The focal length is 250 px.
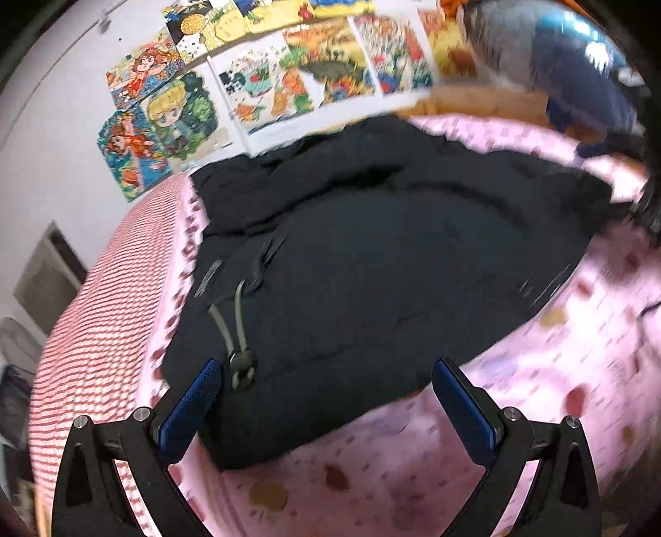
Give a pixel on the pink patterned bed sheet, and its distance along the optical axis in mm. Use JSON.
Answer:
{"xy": [413, 475], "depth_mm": 91}

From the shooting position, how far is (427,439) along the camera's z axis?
103 mm

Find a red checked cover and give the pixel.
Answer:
(103,310)

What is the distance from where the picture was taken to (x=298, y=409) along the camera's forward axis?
0.11m

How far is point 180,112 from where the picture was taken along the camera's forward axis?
2.102ft

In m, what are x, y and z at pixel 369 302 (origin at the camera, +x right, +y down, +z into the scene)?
(0.023, 0.008, 0.136)

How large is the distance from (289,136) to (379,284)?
0.89 m

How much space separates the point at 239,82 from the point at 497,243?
946 mm

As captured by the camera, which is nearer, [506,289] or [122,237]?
[506,289]

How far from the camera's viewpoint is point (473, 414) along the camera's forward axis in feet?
0.22

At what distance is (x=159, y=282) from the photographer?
28.5cm

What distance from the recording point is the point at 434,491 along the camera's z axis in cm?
8.1

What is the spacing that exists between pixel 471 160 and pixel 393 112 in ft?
2.36

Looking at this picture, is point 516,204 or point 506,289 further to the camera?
point 516,204

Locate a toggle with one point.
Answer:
(240,355)

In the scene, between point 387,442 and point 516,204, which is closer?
point 387,442

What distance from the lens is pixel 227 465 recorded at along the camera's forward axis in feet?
0.34

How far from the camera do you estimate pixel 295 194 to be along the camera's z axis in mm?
344

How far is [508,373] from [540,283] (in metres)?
0.08

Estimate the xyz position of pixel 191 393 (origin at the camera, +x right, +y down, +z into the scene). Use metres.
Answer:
(-0.052, 0.041, 0.082)

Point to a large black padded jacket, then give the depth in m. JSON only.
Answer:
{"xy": [372, 264], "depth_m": 0.147}
